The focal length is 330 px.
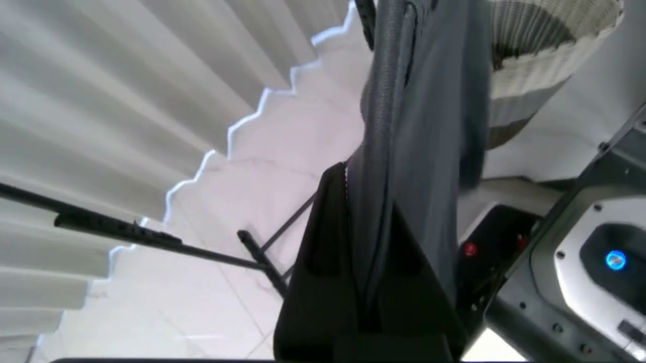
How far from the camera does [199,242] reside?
135.9 cm

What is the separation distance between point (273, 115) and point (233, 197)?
0.401m

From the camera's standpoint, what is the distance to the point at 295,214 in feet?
4.084

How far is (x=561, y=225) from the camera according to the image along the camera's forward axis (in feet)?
1.091

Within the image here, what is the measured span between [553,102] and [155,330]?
166.1cm

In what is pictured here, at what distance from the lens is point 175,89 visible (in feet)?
4.011

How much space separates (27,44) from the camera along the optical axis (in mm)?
871

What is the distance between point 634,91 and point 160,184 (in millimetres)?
1759

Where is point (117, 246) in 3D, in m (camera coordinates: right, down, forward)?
(-0.906, 0.284, 1.455)

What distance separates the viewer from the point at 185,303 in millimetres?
1281

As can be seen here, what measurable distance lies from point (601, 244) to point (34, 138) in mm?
1382

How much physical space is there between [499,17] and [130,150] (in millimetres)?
1334

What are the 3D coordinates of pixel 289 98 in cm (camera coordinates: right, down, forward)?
(-13.9, -38.0, 146.9)

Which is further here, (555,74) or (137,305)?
(137,305)

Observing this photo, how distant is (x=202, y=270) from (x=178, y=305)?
0.527ft

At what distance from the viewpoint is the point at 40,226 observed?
46.78 inches

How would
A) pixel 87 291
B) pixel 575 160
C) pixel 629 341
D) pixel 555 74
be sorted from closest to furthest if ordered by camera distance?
pixel 629 341
pixel 555 74
pixel 575 160
pixel 87 291

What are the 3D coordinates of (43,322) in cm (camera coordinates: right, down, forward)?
(-119.3, 60.2, 140.2)

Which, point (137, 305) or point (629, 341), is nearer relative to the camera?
point (629, 341)

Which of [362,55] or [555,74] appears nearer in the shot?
[555,74]

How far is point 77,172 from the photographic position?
115.1 cm

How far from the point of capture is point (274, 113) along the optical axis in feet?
4.815

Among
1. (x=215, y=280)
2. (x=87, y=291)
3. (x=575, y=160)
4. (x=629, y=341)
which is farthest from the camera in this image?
(x=87, y=291)
